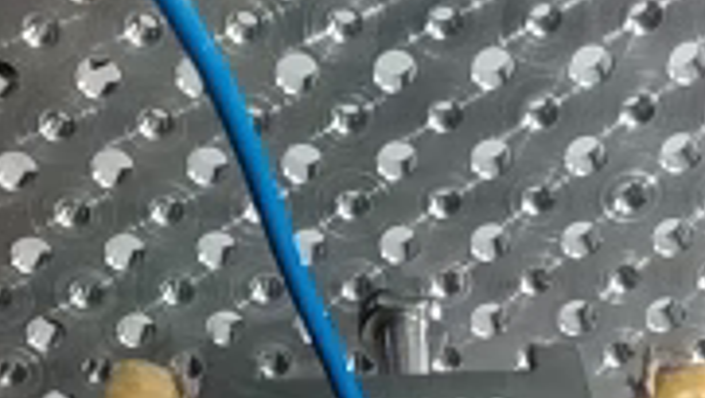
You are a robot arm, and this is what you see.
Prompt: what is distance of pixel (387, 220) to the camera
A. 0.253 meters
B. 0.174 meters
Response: A

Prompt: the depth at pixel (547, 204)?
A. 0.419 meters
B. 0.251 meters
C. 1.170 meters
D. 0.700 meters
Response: B

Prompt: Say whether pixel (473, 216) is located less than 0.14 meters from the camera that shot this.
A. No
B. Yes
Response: A

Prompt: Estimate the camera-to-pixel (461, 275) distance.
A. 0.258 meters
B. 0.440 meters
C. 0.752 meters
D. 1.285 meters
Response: A

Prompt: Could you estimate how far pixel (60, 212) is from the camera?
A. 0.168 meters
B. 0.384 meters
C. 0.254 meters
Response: C

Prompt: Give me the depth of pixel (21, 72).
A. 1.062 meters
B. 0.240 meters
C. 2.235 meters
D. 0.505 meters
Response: B

